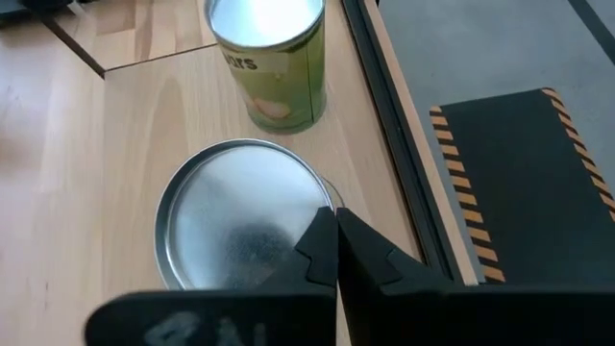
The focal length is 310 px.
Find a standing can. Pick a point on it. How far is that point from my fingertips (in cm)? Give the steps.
Where the fingertips would meet: at (336, 225), depth ≈ 10.9 cm
Standing can: at (270, 60), depth ≈ 17.3 cm
Ahead = object depth - fingertip depth = 17.3 - 10.9 = 6.4 cm
Right of the fingertips ≈ -3.1 cm
Down from the fingertips ≈ -8.1 cm
Distance = √(ahead² + right² + down²) = √(6.4² + (-3.1)² + (-8.1)²) = 10.8 cm
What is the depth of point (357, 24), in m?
0.319
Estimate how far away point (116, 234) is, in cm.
23.0
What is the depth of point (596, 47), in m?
1.158
